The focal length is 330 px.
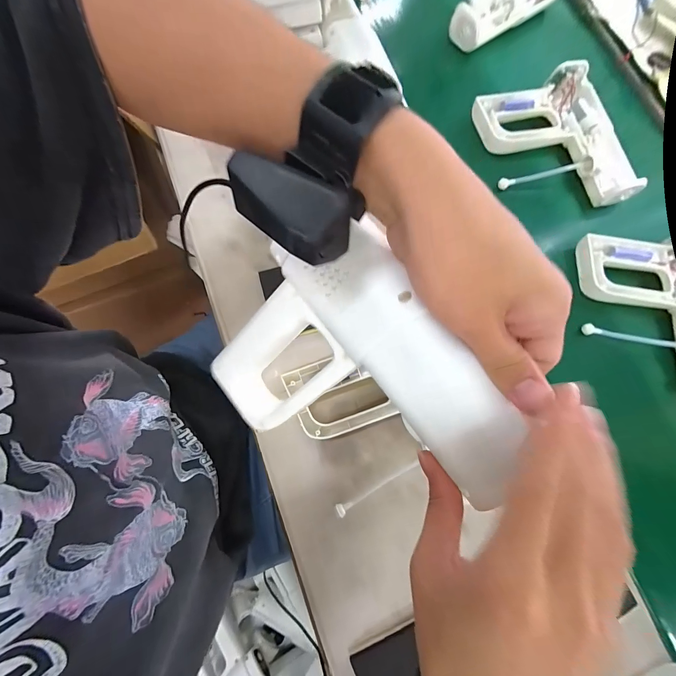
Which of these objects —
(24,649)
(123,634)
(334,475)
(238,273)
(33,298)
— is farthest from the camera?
(238,273)

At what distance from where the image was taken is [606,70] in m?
0.569

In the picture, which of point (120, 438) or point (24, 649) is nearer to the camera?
point (24, 649)

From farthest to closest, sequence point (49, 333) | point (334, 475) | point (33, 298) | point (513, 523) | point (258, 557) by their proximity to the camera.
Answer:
1. point (258, 557)
2. point (334, 475)
3. point (49, 333)
4. point (33, 298)
5. point (513, 523)

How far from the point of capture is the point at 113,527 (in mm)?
257

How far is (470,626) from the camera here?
5.26 inches

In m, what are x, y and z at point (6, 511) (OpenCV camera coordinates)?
(-0.200, 0.104, 0.196)

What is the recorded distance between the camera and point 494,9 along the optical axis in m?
0.534

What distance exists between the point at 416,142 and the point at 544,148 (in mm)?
518

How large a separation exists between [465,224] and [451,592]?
0.534 ft

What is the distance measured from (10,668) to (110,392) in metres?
0.203

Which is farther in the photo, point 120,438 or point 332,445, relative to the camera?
point 332,445

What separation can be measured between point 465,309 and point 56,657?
0.300 m

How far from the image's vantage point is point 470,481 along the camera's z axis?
171 millimetres

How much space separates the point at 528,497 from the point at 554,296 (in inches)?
3.51

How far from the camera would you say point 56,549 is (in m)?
0.216

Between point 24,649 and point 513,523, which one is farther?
point 24,649

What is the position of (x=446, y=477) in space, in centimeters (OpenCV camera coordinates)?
(6.3, 8.1, 18.9)

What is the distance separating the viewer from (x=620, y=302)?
0.440m

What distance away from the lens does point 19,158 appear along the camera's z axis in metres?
0.181

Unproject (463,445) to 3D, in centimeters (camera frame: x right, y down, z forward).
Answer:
(6.7, 5.7, 17.3)

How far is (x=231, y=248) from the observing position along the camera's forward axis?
43.6 centimetres

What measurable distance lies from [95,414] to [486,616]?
321 mm
